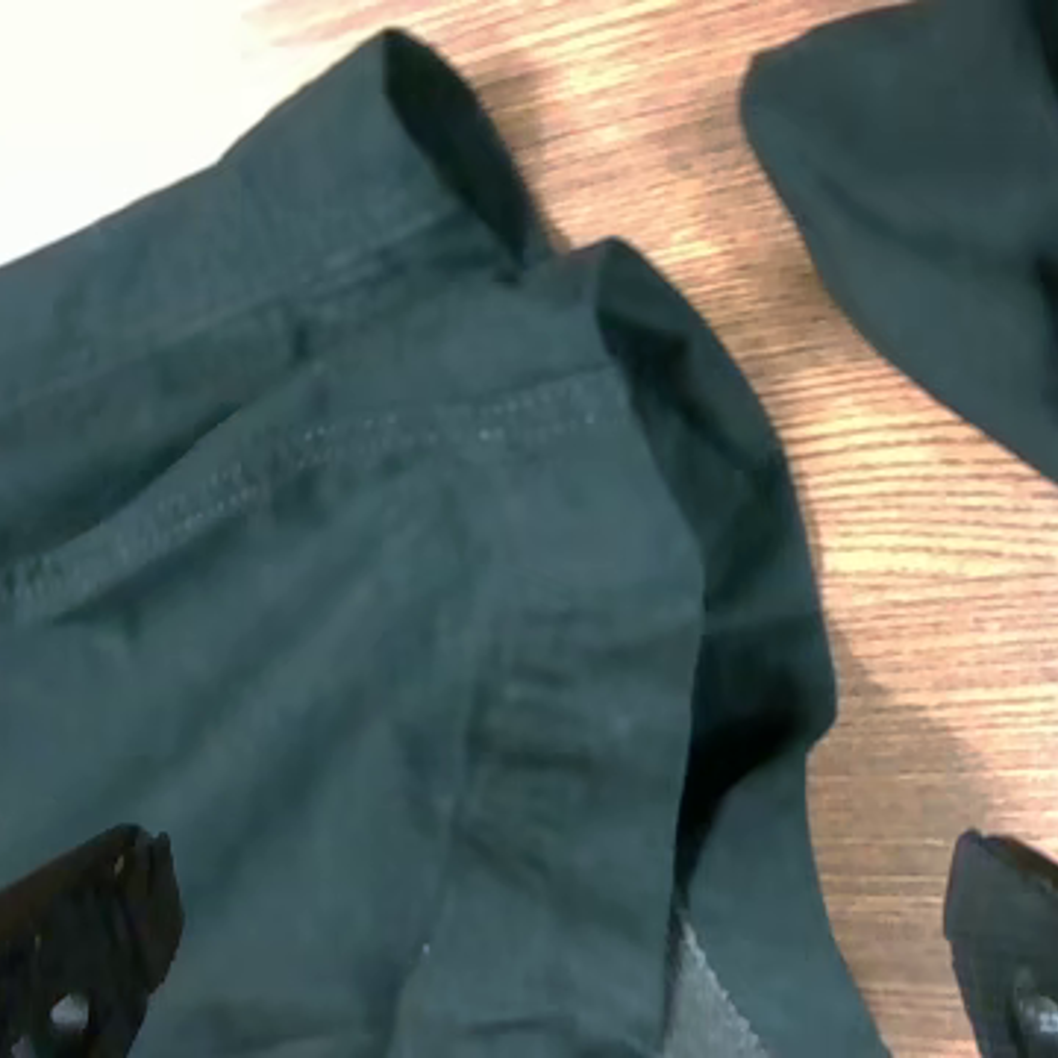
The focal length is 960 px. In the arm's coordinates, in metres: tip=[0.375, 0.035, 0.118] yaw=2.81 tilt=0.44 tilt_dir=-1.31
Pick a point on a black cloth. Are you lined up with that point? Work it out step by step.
Black cloth: pixel (260, 548)
Where the gripper would land: (703, 646)
Gap right in the image ≈ -0.114 m
Gap up in the image ≈ 0.018 m
Image right, in the arm's axes = (cos(yaw), sin(yaw)) = (cos(2.81), sin(2.81)) = (-0.946, 0.326)
Image up, in the arm's axes = (-sin(yaw), cos(yaw)) = (-0.326, -0.946)
Move = gap right × image right + gap up × image up = -0.114 × (-0.946, 0.326) + 0.018 × (-0.326, -0.946) = (0.102, -0.054) m
Target = tip + move = (0.375, 0.035) + (0.102, -0.054) = (0.477, -0.019) m
Distance to move = √(0.102² + (-0.054)²) = 0.115 m
Lined up (within 0.02 m)? 0.115 ≥ 0.02, so no
